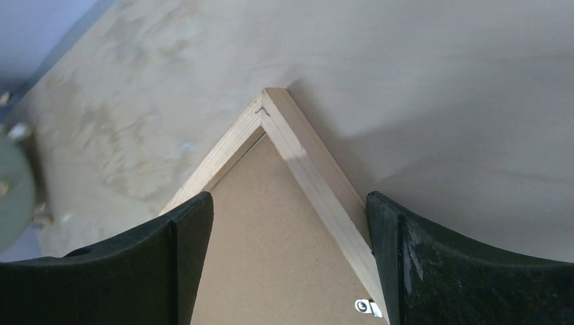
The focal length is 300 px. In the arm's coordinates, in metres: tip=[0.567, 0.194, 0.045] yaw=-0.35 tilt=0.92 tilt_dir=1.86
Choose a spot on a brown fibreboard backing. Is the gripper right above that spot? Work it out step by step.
Brown fibreboard backing: pixel (279, 279)
Spot straight below the gripper: (301, 193)
Error right in the image ≈ -0.025 m
Error up in the image ≈ -0.066 m
Image right, in the arm's axes = (cos(yaw), sin(yaw)) = (cos(-0.35), sin(-0.35)) = (0.939, -0.343)
Image up, in the arm's axes = (-sin(yaw), cos(yaw)) = (0.343, 0.939)
Move = error right · image right + error up · image up = -0.025 · (0.939, -0.343) + (-0.066) · (0.343, 0.939) = (-0.046, -0.053) m
Goal = tip + move = (0.567, 0.194) + (-0.046, -0.053) = (0.521, 0.141) m
Length of the move = √((-0.046)² + (-0.053)²) = 0.070 m
Lined up (within 0.02 m)? 0.070 ≥ 0.02, so no
